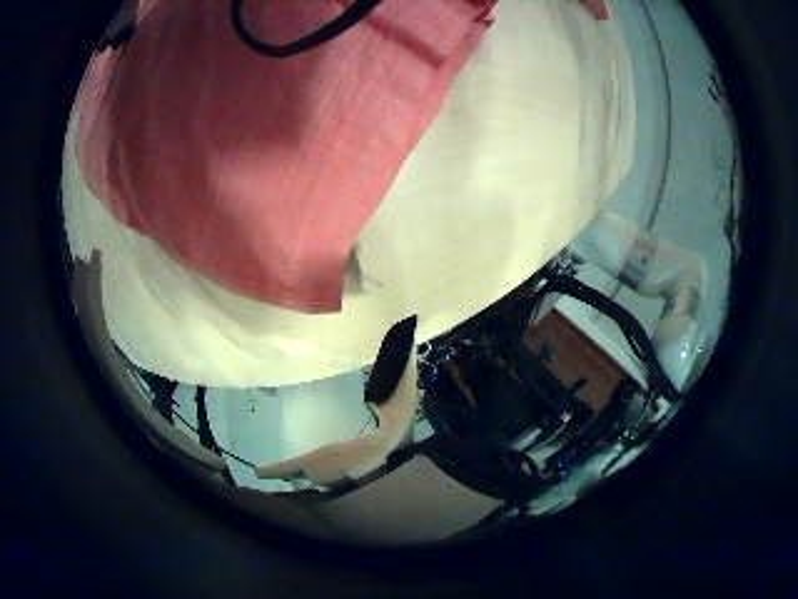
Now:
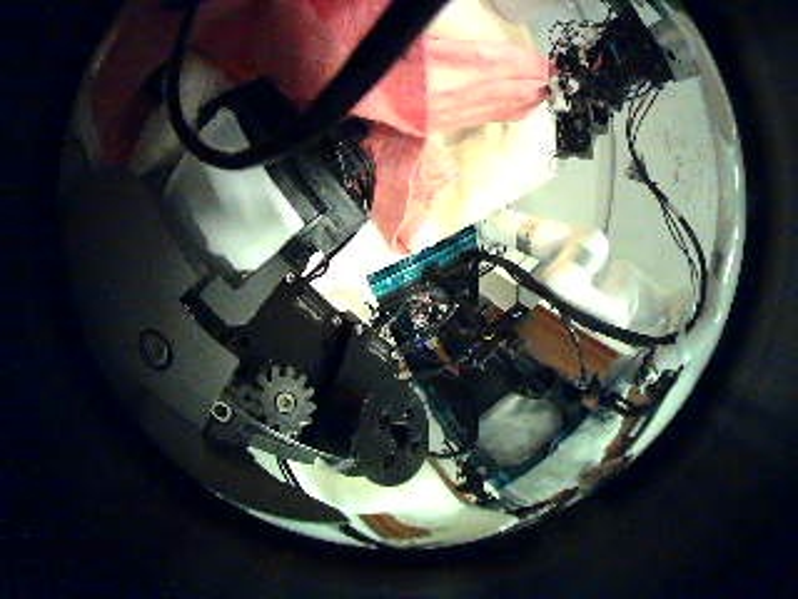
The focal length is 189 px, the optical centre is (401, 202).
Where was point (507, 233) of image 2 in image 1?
[613, 253]
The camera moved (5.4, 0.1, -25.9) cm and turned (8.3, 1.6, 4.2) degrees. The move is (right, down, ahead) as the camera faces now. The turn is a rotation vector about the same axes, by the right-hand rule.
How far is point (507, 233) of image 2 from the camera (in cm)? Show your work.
In image 1: (613, 253)
Lens distortion: too large to triangulate
Depth by eye ≈ 42.9 cm
